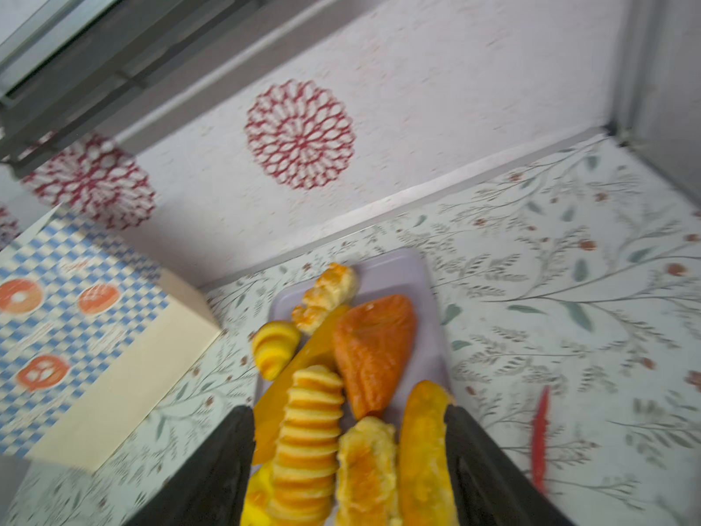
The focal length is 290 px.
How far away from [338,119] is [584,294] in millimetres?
383

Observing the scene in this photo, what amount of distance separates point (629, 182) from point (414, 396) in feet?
1.208

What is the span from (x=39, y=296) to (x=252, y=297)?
0.938 ft

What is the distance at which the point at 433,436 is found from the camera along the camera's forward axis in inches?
10.20

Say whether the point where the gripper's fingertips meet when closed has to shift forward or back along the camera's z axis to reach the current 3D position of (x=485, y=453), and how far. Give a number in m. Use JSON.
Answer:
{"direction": "back", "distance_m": 0.022}

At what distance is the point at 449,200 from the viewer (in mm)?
480

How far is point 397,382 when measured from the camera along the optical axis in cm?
32.9

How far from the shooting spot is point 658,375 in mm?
261

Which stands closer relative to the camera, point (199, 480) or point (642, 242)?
point (199, 480)

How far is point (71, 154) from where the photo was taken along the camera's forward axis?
18.08 inches

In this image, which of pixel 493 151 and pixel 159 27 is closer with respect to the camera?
pixel 159 27

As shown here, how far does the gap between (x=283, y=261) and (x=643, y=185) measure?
0.556 metres

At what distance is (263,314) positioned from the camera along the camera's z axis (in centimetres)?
52.4

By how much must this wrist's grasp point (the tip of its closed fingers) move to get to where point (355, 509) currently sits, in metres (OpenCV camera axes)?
(0.005, 0.155, 0.168)

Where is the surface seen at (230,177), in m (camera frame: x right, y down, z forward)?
(-0.209, -0.140, 0.507)

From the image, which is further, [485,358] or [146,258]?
[146,258]

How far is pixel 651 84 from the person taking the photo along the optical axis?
1.269 feet

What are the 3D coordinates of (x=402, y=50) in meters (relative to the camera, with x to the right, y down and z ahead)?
(0.069, -0.263, 0.381)

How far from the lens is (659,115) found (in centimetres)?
40.0

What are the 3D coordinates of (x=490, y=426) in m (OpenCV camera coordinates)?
(0.138, 0.151, 0.294)

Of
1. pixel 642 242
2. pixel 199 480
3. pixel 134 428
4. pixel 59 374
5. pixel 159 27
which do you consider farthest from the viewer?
pixel 134 428

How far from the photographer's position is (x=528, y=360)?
0.310 meters

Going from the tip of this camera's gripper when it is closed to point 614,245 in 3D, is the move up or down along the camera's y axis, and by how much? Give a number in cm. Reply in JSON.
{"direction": "up", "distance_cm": 6.7}

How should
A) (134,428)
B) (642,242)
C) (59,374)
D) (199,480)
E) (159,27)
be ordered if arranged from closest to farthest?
1. (199,480)
2. (159,27)
3. (642,242)
4. (59,374)
5. (134,428)

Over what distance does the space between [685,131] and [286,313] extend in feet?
1.962

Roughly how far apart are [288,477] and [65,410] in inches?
15.63

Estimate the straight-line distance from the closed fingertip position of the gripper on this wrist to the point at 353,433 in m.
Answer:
0.234
